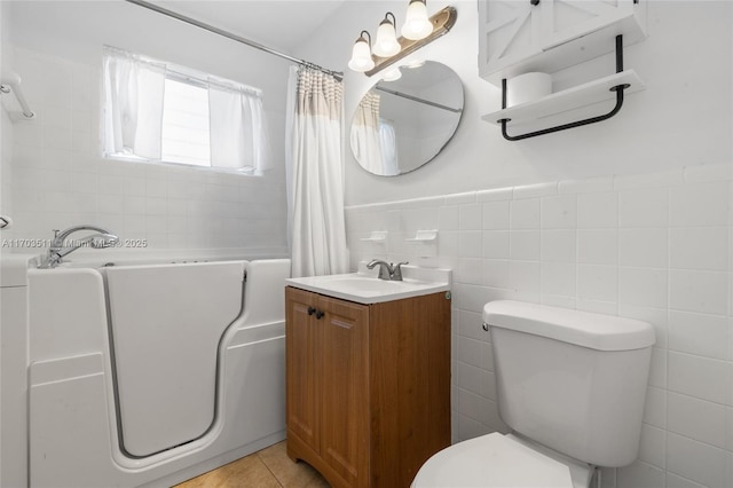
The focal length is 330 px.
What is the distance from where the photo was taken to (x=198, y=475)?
145cm

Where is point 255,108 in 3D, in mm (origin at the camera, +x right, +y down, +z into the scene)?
(-851, -1045, 2514)

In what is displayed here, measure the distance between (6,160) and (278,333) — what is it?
1628 millimetres

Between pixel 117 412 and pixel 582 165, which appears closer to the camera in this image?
pixel 582 165

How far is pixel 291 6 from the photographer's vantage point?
84.7 inches

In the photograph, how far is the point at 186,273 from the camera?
1.47 metres

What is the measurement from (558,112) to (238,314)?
161 centimetres

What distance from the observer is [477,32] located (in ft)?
4.52

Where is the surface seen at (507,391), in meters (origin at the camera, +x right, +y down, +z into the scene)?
(0.45, 0.47, 1.04)

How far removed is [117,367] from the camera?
1.31 metres

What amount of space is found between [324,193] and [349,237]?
315mm

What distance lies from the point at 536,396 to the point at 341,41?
7.27 ft

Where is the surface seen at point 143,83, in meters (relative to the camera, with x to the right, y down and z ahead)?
(-1.41, -1.01, 2.06)

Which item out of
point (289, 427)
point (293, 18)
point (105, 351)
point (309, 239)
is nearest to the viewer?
point (105, 351)

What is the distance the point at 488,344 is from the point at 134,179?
225cm

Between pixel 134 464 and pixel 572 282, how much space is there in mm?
1796

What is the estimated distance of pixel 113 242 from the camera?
187cm

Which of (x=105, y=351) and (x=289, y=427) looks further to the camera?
(x=289, y=427)

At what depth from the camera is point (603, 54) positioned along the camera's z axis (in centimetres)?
102

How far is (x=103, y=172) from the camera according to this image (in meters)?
1.98

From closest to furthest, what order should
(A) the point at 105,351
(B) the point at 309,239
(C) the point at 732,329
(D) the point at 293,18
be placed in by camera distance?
1. (C) the point at 732,329
2. (A) the point at 105,351
3. (B) the point at 309,239
4. (D) the point at 293,18

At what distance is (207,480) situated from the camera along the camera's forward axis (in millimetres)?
1423

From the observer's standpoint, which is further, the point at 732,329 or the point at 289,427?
the point at 289,427
